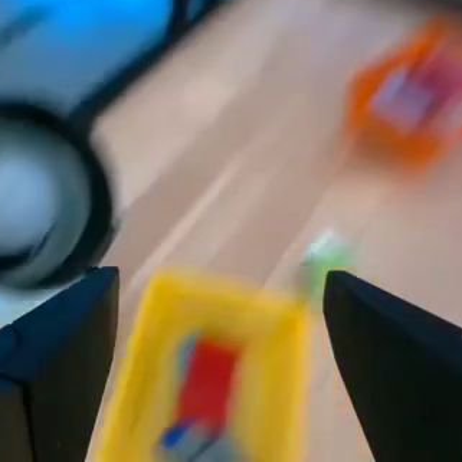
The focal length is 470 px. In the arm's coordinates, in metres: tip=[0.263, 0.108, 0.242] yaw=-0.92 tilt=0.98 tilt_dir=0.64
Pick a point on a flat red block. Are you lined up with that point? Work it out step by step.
Flat red block: pixel (206, 379)
Going straight down, the gripper lands at: (183, 458)
Gap right in the image ≈ 0.015 m
Gap up in the image ≈ 0.045 m
Image right, in the arm's axes = (cos(yaw), sin(yaw)) = (cos(-0.92), sin(-0.92)) = (0.606, -0.796)
Image up, in the arm's axes = (-sin(yaw), cos(yaw)) = (0.796, 0.606)
Move = gap right × image right + gap up × image up = 0.015 × (0.606, -0.796) + 0.045 × (0.796, 0.606) = (0.045, 0.015) m
New position = tip + move = (0.263, 0.108) + (0.045, 0.015) = (0.308, 0.123) m
Length of the move = √(0.045² + 0.015²) = 0.047 m
Lined up (within 0.02 m)? 0.047 ≥ 0.02, so no
